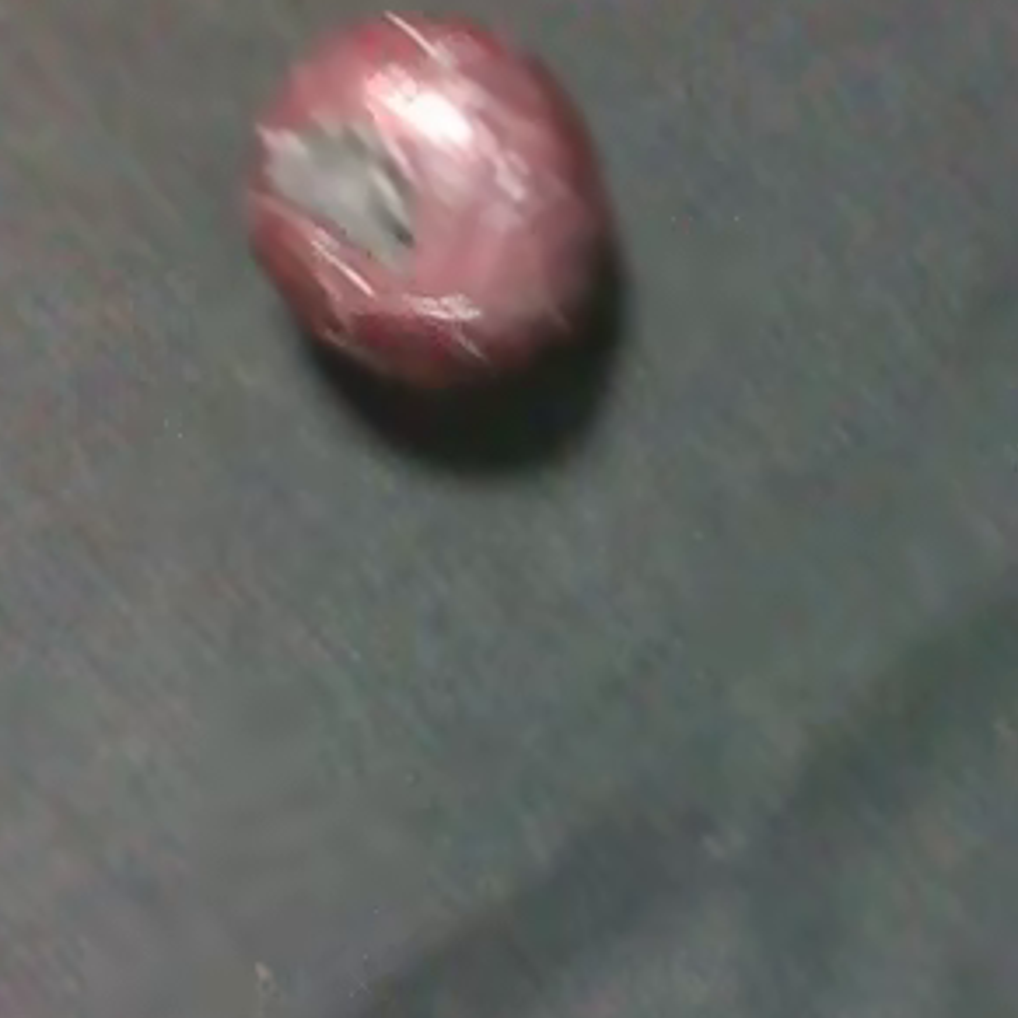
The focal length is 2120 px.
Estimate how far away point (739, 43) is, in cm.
39.6
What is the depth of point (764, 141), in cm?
39.7
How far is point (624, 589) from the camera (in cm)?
39.4
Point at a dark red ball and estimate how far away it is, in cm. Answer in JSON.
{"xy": [428, 194], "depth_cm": 33.7}
